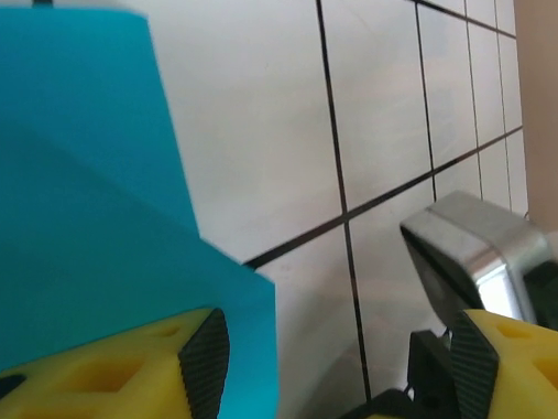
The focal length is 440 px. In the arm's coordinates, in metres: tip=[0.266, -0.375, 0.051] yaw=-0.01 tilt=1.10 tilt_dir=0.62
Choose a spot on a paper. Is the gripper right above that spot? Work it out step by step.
Paper: pixel (83, 212)
Going straight down, the gripper lands at: (201, 305)
Error right in the picture ≈ -0.035 m
Error up in the picture ≈ 0.026 m
Picture right, in the arm's axes = (cos(yaw), sin(yaw)) = (cos(-0.01), sin(-0.01)) = (1.000, -0.010)
Picture up, in the arm's axes = (-sin(yaw), cos(yaw)) = (0.010, 1.000)
Move = error right * picture right + error up * picture up = -0.035 * (1.000, -0.010) + 0.026 * (0.010, 1.000) = (-0.035, 0.026) m
Goal = tip + move = (0.266, -0.375) + (-0.035, 0.026) = (0.231, -0.349) m
Distance to move = sqrt((-0.035)^2 + 0.026^2) = 0.044 m
Lined up (within 0.02 m)? 0.044 >= 0.02, so no
